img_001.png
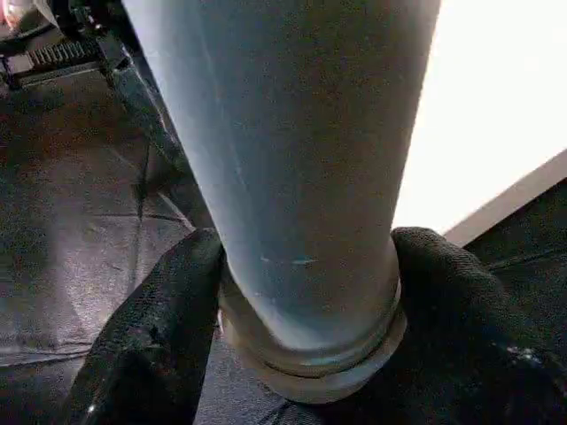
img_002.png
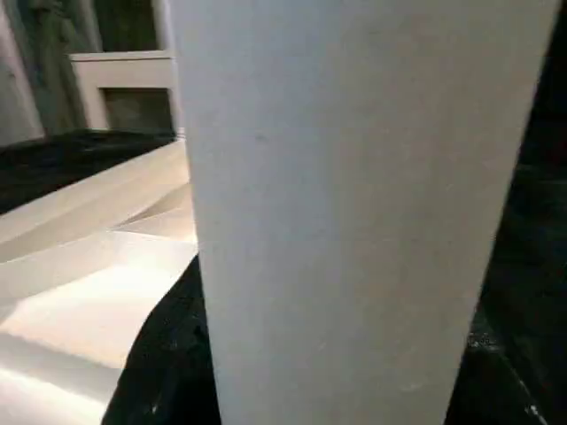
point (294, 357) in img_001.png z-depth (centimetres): 9.3
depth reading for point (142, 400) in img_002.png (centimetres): 5.8
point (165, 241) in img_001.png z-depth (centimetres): 18.6
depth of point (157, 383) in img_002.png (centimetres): 6.0
